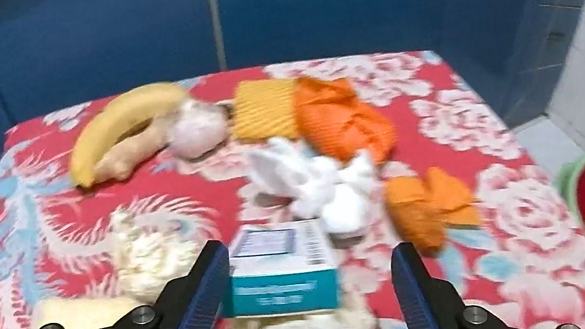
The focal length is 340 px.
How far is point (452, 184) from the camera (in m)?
0.23
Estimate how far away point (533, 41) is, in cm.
83.7
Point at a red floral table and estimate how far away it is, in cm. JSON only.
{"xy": [541, 223], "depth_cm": 22.0}
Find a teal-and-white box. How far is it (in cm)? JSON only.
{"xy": [285, 271], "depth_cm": 12.5}
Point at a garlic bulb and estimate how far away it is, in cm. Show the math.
Location: (199, 126)
Edges: (192, 160), (205, 102)
Apparent size = √((205 - 192)² + (160 - 102)²) = 59 px
Physical size ≈ 4.9 cm
Distance from the camera = focal length · physical size / apparent size = 340 · 4.9 / 59 = 28.2 cm
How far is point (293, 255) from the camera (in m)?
0.14
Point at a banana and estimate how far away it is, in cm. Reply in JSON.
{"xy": [122, 123], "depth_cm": 28.1}
